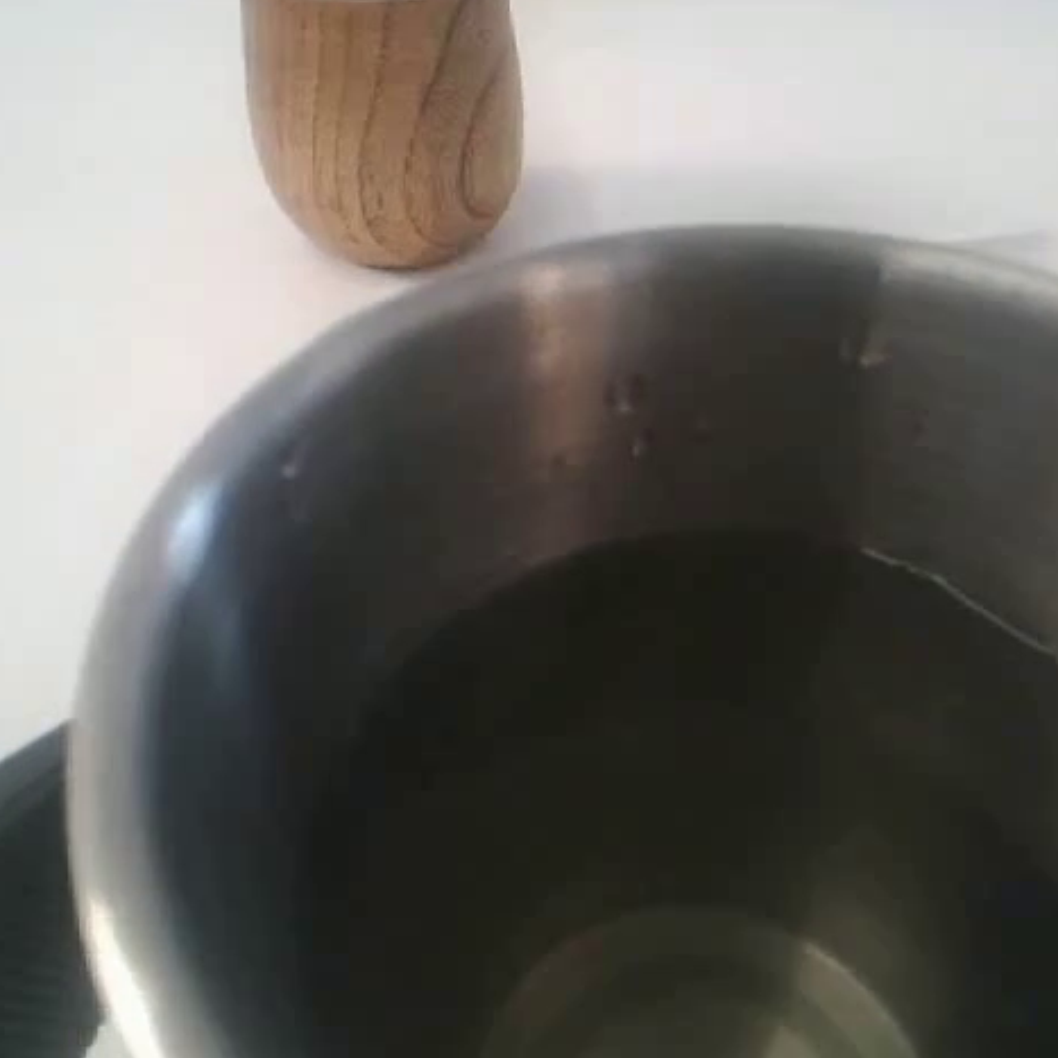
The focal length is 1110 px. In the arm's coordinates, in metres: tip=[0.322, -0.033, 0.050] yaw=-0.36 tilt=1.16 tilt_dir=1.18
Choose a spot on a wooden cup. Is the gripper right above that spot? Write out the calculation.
Wooden cup: at (384, 82)
Spot straight below the gripper: (576, 1034)
Gap right in the image ≈ -0.055 m
Gap up in the image ≈ 0.207 m
Image right, in the arm's axes = (cos(yaw), sin(yaw)) = (cos(-0.36), sin(-0.36)) = (0.936, -0.352)
Image up, in the arm's axes = (-sin(yaw), cos(yaw)) = (0.352, 0.936)
Move = gap right × image right + gap up × image up = -0.055 × (0.936, -0.352) + 0.207 × (0.352, 0.936) = (0.021, 0.213) m
Target = tip + move = (0.322, -0.033) + (0.021, 0.213) = (0.343, 0.180) m
Length of the move = √(0.021² + 0.213²) = 0.214 m
Lined up (within 0.02 m)? 0.214 ≥ 0.02, so no
